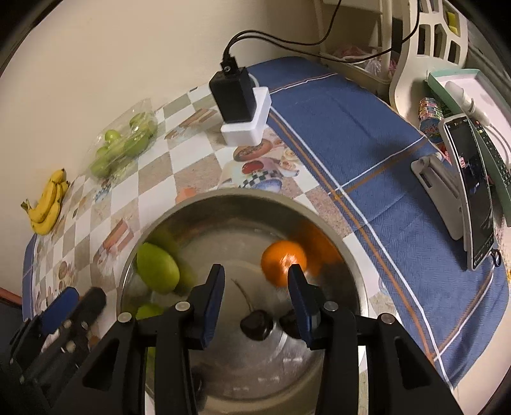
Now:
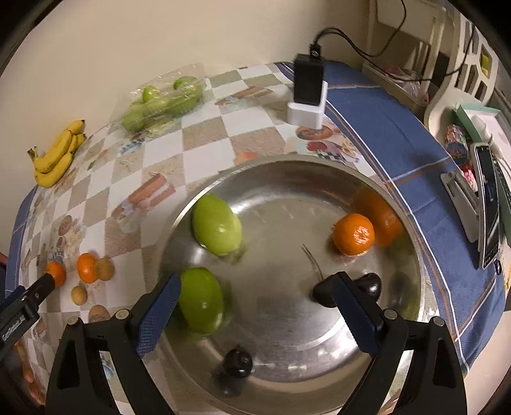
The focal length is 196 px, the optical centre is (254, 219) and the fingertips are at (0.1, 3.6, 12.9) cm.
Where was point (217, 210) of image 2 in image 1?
[155, 256]
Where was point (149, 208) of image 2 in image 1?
[118, 253]
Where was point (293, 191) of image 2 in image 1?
[225, 223]
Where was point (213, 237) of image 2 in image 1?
[154, 281]
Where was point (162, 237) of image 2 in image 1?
[120, 282]
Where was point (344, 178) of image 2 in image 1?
[268, 205]
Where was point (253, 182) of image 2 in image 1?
[186, 221]
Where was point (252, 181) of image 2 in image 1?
[185, 220]
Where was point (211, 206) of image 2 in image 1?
[149, 253]
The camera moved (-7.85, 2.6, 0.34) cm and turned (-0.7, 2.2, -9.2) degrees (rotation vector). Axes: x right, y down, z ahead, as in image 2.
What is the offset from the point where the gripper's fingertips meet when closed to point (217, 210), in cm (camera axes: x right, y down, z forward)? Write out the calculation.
Match in image 1: (155, 256)
Lens distortion: too large to triangulate
Estimated depth ≈ 15.9 cm
Right of the camera = (x − centre x) × depth ÷ focal length = (217 − 254) × 15.9 ÷ 196 = -3.0 cm
Down from the camera = (y − centre y) × depth ÷ focal length = (210 − 219) × 15.9 ÷ 196 = -0.7 cm
From the fingertips = (right, down, depth) − fingertips = (-3.0, -0.7, 15.9) − (0.1, 3.6, 12.9) = (-3.1, -4.3, 3.0) cm
Is that point where the fingertips would close? no
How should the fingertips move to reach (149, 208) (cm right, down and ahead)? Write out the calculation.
Match in image 1: (118, 253)
Lens distortion: too large to triangulate
Estimated depth ≈ 21.4 cm
Right of the camera ≈ -12.7 cm
Down from the camera ≈ -1.3 cm
From the fingertips = (right, down, depth) − fingertips = (-12.7, -1.3, 21.4) − (0.1, 3.6, 12.9) = (-12.8, -4.9, 8.5) cm
Is that point where the fingertips would close? no
